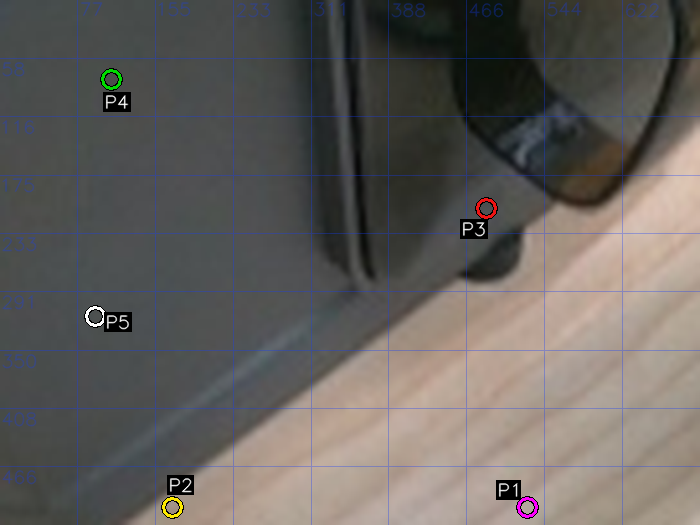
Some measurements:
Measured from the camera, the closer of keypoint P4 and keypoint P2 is keypoint P4.
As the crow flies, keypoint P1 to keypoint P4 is 10.4 cm.
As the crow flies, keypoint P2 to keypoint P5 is 5.9 cm.
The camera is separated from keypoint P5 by 13.6 cm.
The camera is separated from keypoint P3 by 18.7 cm.
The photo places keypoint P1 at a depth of 18.1 cm.
